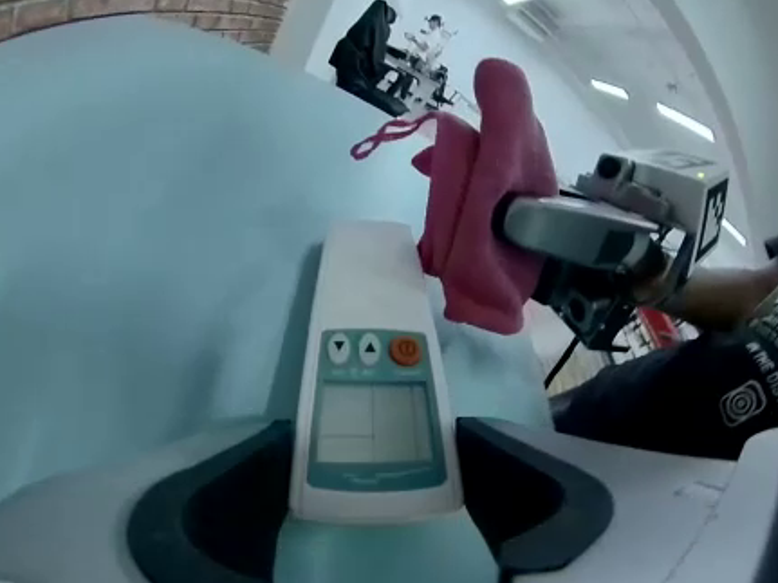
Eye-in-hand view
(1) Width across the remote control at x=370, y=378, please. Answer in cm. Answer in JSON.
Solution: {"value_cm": 5.2}
